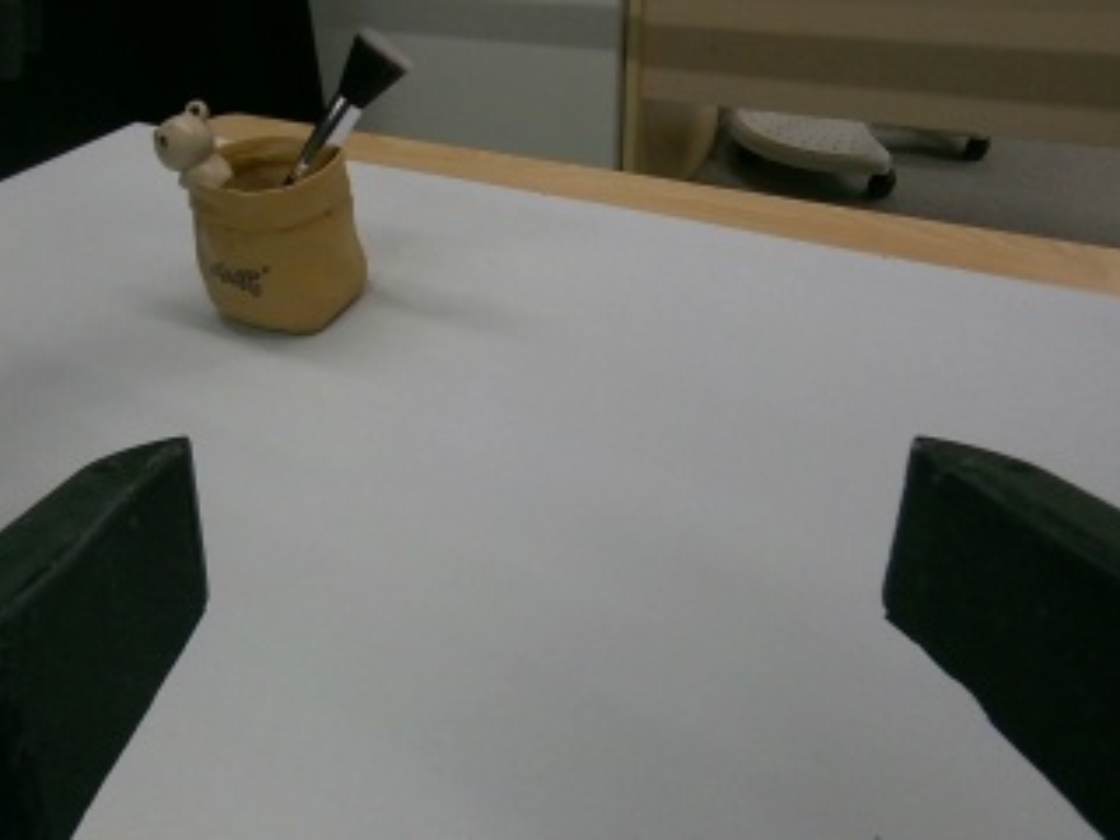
### For a two-finger grasp, how wide is the tan pot near x=281, y=264 (inches)? A rough figure will do. Return JSON.
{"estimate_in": 3}

### If I drew a straight line from the tan pot near x=281, y=264 to the white table sheet near x=551, y=481, how long would it be (inches)? A rough figure will do. Return JSON.
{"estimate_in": 7}

### Which of the two, the white table sheet near x=551, y=481 or the tan pot near x=281, y=264, is further from the camera? Return JSON.
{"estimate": "tan pot"}

